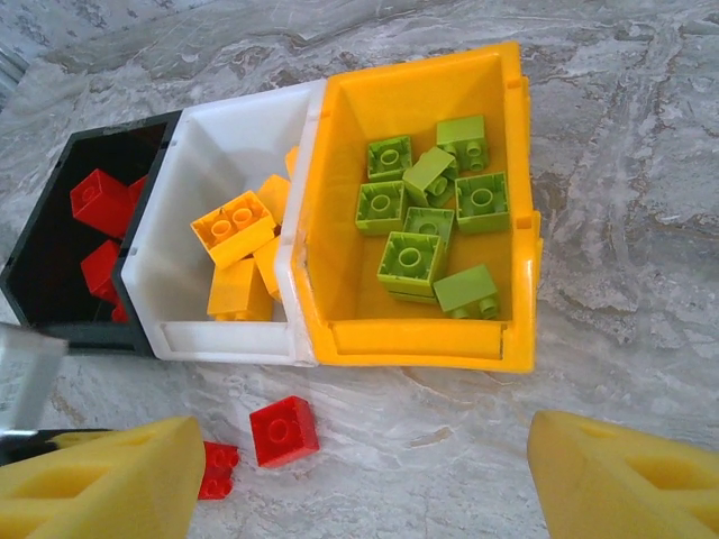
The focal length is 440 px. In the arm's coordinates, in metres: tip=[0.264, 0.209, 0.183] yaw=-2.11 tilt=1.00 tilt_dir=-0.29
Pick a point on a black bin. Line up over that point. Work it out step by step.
Black bin: pixel (112, 129)
Spot straight below the gripper: (479, 481)
Offset right in the picture ≈ -0.242 m
Offset up in the picture ≈ 0.262 m
Picture right, in the arm's axes = (cos(yaw), sin(yaw)) = (cos(-2.11), sin(-2.11)) = (-0.513, -0.858)
Picture up, in the arm's axes = (-sin(yaw), cos(yaw)) = (0.858, -0.513)
Move = offset right * picture right + offset up * picture up = -0.242 * (-0.513, -0.858) + 0.262 * (0.858, -0.513) = (0.349, 0.073) m
Goal = tip + move = (0.264, 0.209) + (0.349, 0.073) = (0.613, 0.282) m
Length of the move = sqrt(0.349^2 + 0.073^2) = 0.357 m
Lined up to begin with (within 0.02 m)? 0.357 >= 0.02, so no
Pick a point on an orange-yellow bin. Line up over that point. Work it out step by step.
Orange-yellow bin: pixel (337, 168)
Spot straight below the gripper: (479, 481)
Offset right in the picture ≈ -0.052 m
Offset up in the picture ≈ 0.175 m
Picture right, in the arm's axes = (cos(yaw), sin(yaw)) = (cos(-2.11), sin(-2.11)) = (-0.513, -0.858)
Picture up, in the arm's axes = (-sin(yaw), cos(yaw)) = (0.858, -0.513)
Move = offset right * picture right + offset up * picture up = -0.052 * (-0.513, -0.858) + 0.175 * (0.858, -0.513) = (0.177, -0.045) m
Goal = tip + move = (0.264, 0.209) + (0.177, -0.045) = (0.441, 0.164) m
Length of the move = sqrt(0.177^2 + (-0.045)^2) = 0.183 m
Lined up to begin with (within 0.02 m)? 0.183 >= 0.02, so no
